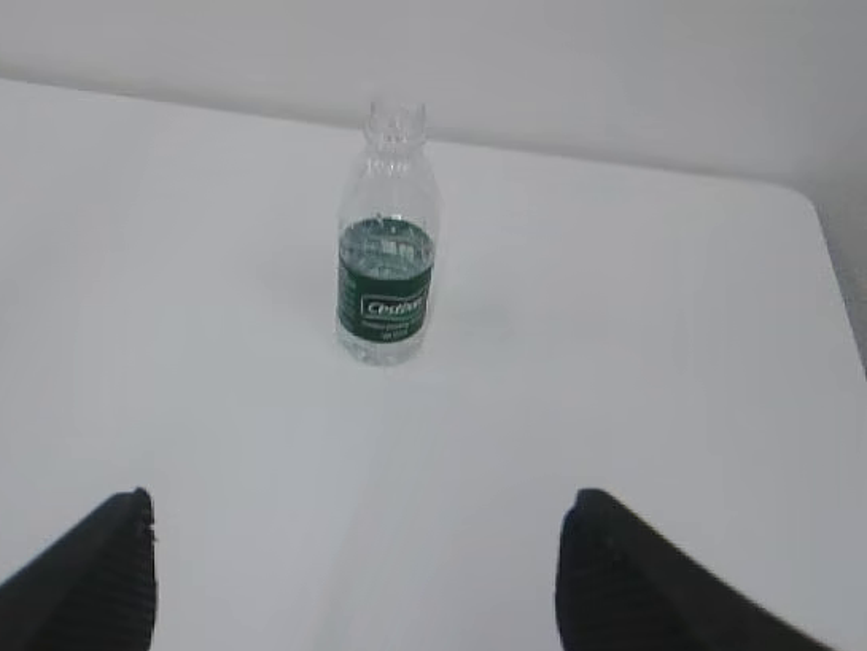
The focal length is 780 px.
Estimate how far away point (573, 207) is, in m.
0.625
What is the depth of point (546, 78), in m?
0.647
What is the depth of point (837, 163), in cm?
64.4
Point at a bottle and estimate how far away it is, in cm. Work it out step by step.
Location: (387, 231)
Opposite edges: (339, 231), (436, 233)
Size in pixels = √((436 - 339)² + (233 - 231)²) = 97 px
Actual size ≈ 5.6 cm
Depth = focal length · actual size / size in pixels = 780 · 5.6 / 97 = 45.0 cm
